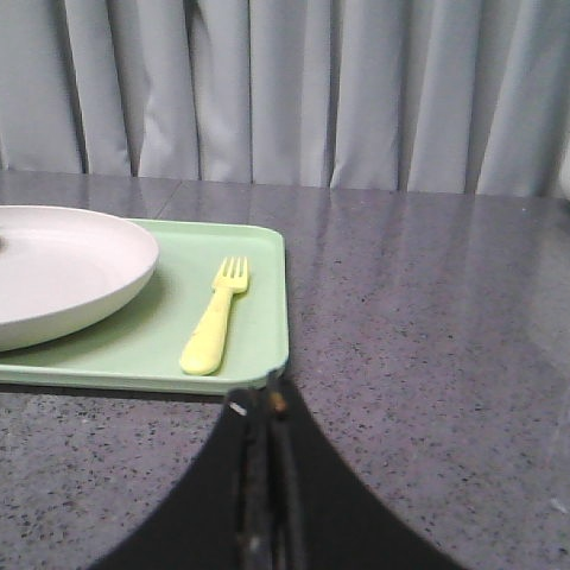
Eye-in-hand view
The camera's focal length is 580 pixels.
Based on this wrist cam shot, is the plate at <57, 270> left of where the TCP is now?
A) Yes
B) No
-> A
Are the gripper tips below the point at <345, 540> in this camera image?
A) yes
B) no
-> B
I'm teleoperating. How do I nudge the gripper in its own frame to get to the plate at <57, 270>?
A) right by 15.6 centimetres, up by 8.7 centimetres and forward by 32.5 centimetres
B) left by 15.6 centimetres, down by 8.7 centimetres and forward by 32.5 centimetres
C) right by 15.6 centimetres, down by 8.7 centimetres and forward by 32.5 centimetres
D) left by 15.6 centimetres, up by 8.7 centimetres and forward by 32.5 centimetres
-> B
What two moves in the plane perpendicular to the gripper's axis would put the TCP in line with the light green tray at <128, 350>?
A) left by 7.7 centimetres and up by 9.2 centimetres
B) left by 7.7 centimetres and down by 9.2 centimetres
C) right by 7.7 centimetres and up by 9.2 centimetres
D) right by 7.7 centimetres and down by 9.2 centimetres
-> B
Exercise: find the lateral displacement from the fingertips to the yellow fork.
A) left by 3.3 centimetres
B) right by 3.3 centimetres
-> A
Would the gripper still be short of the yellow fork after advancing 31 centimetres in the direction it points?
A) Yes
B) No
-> B
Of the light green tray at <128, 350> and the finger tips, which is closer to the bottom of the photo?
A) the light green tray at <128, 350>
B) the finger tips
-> B
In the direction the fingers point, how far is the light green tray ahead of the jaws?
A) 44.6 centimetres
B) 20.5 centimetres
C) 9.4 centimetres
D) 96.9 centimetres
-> B
